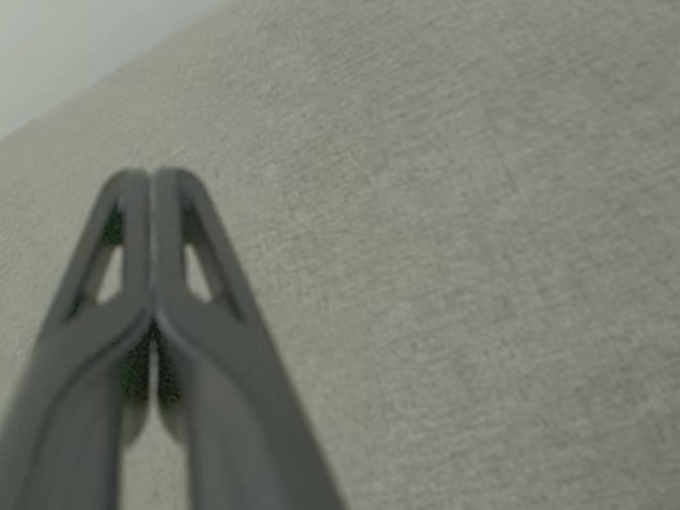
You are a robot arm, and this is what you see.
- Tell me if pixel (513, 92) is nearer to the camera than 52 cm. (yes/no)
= yes
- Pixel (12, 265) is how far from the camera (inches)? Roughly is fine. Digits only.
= 15
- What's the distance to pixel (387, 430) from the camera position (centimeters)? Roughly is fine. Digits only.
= 24
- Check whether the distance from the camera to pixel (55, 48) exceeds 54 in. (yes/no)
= no
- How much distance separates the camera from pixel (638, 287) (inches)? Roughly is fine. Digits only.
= 9
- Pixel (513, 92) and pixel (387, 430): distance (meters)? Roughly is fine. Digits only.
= 0.12
